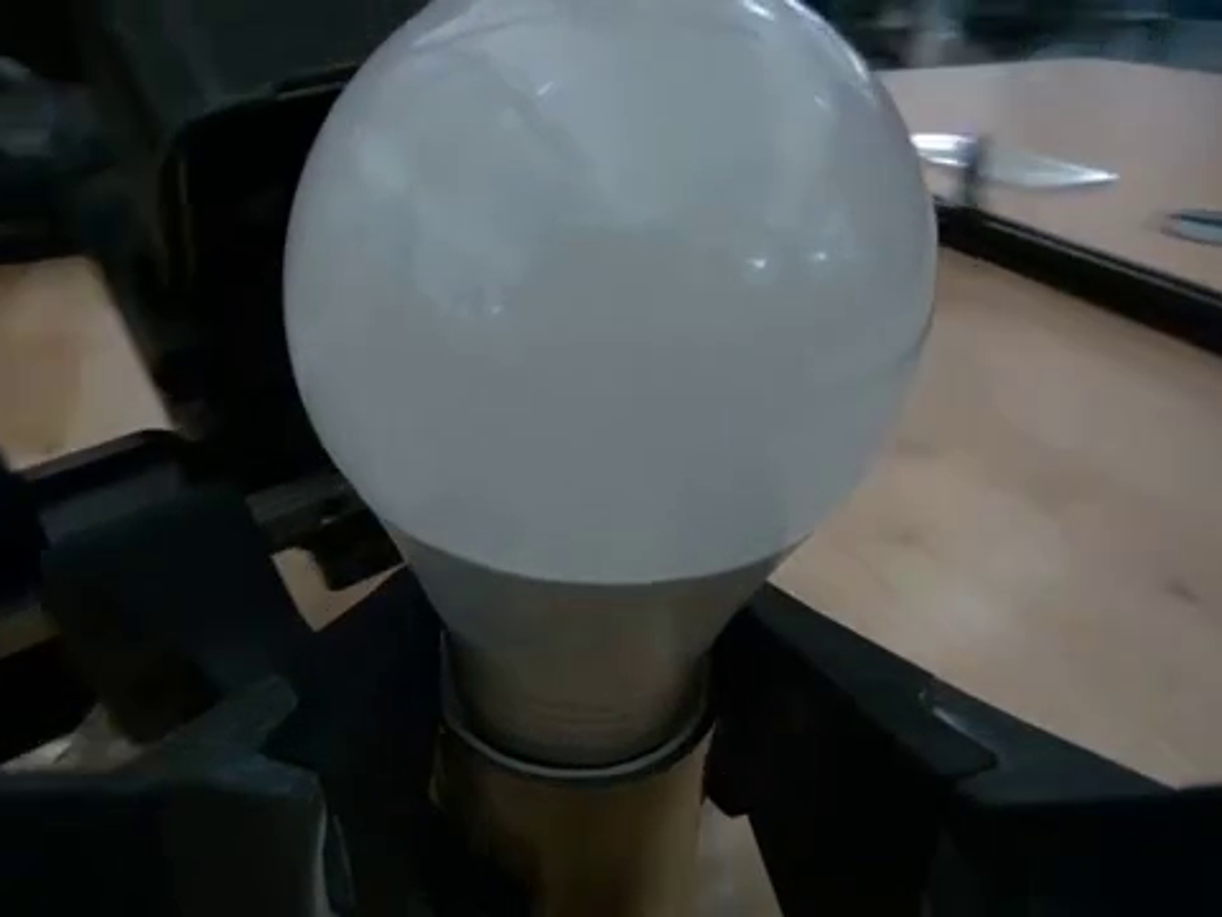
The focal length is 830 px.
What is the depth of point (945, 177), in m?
0.607
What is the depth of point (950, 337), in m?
0.377
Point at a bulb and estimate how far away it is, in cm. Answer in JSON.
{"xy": [609, 250], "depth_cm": 6.3}
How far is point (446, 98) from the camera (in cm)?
6.6
